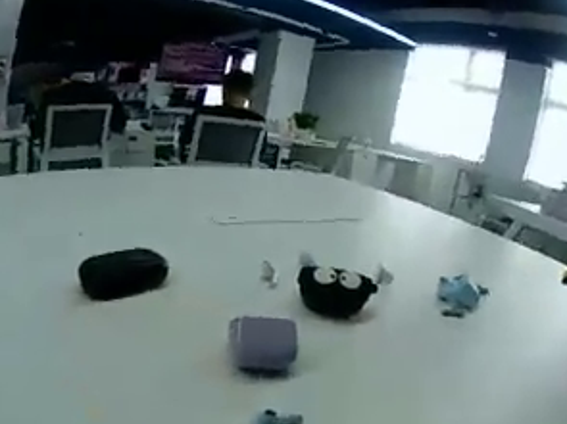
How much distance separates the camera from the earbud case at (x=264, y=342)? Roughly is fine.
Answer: 0.3 metres.
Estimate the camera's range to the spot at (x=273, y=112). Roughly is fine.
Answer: 6.8 metres.
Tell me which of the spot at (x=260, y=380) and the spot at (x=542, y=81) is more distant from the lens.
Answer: The spot at (x=542, y=81).
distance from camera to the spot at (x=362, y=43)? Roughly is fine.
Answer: 6.3 metres.
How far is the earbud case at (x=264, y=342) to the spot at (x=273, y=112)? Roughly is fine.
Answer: 6.8 metres.
